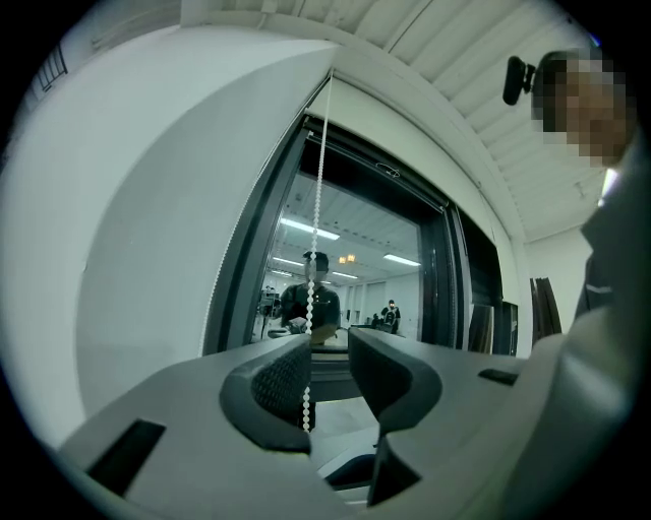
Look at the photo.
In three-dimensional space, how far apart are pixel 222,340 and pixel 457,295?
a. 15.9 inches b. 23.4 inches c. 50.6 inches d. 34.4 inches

d

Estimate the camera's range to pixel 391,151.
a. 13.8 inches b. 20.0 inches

b

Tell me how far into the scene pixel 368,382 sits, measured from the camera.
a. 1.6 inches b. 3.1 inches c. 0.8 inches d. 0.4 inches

b

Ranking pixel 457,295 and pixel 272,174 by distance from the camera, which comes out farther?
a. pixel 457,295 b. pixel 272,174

a

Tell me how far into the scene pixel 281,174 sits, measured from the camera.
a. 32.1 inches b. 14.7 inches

b

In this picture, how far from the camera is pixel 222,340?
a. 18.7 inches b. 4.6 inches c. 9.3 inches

c

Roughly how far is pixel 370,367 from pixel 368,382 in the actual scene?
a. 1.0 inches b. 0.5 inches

b

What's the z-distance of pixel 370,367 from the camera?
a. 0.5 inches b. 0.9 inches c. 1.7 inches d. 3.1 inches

d

